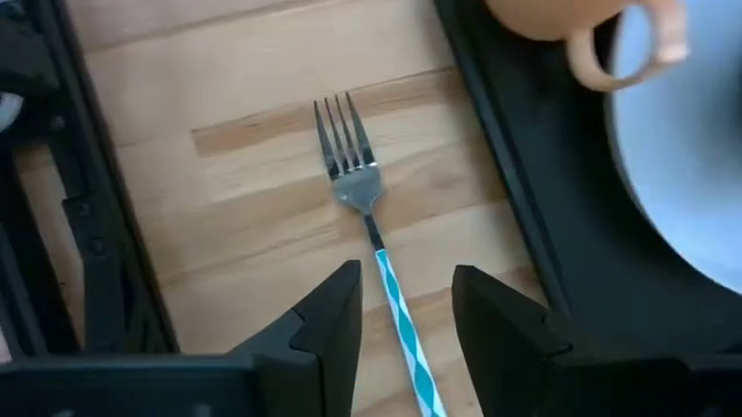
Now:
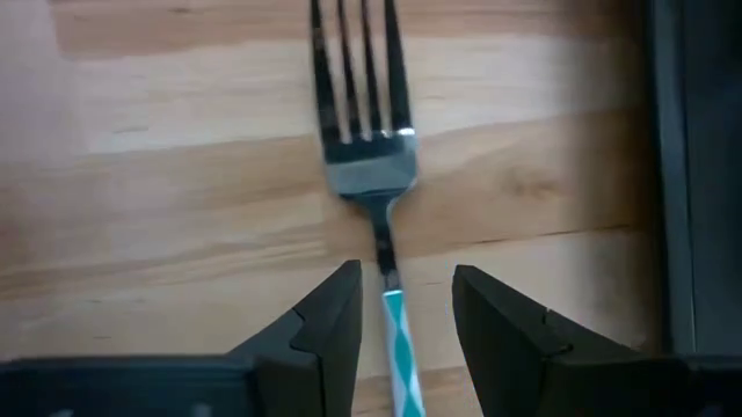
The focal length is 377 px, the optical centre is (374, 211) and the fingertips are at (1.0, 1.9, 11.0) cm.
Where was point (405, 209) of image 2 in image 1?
[379, 205]
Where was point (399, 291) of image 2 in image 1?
[383, 249]
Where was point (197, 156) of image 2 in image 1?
[267, 194]
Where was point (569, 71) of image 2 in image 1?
[451, 119]
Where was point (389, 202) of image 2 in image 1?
[370, 202]
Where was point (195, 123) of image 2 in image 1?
[265, 178]
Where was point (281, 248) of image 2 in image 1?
[315, 237]
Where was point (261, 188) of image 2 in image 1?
[300, 205]
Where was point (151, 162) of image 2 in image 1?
[244, 201]
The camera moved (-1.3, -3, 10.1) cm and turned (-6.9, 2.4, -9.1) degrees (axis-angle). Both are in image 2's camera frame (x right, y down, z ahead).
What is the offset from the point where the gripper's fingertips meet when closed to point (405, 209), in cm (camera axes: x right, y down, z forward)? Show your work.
Same point in image 1: (379, 205)
Lens distortion: small
Corrected for the turn = (379, 205) rotated by (6.9, -2.4, 9.1) degrees = (368, 159)
Shift in y = 159 - 209 = -50 px
Pixels from centre = 159 - 211 = -52 px
Depth = (focal length * move down - pixels from centre * move ahead) / shift = (377 * (-3) - (-52) * 10.1) / (-50) = (-1131 - (-525.2)) / (-50) = -605.8 / (-50) = 12.1 cm
Right of the camera = (x - centre x) * depth / focal length = (405 - 374) * 12.1 / 377 = 1.0 cm
Down from the camera = (y - centre y) * depth / focal length = (209 - 211) * 12.1 / 377 = -0.1 cm
Offset = (right, down, depth) - fingertips = (1.0, -0.1, 12.1) - (1.0, 1.9, 11.0) = (0.0, -2.0, 1.1) cm
Is that point where the fingertips would close? no
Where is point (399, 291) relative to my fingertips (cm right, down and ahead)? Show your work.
Same point in image 1: (383, 249)
Lens distortion: small
Corrected for the turn = (383, 249) rotated by (6.9, -2.4, 9.1) degrees = (365, 203)
Shift in y = 203 - 291 = -88 px
Pixels from centre = 203 - 211 = -8 px
Depth = (focal length * move down - pixels from centre * move ahead) / shift = (377 * (-3) - (-8) * 10.1) / (-88) = (-1131 - (-80.8)) / (-88) = -1050.2 / (-88) = 11.9 cm
Right of the camera = (x - centre x) * depth / focal length = (399 - 374) * 11.9 / 377 = 0.8 cm
Down from the camera = (y - centre y) * depth / focal length = (291 - 211) * 11.9 / 377 = 2.5 cm
Offset = (right, down, depth) - fingertips = (0.8, 2.5, 11.9) - (1.0, 1.9, 11.0) = (-0.2, 0.6, 0.9) cm
Is that point where the fingertips would close? maybe
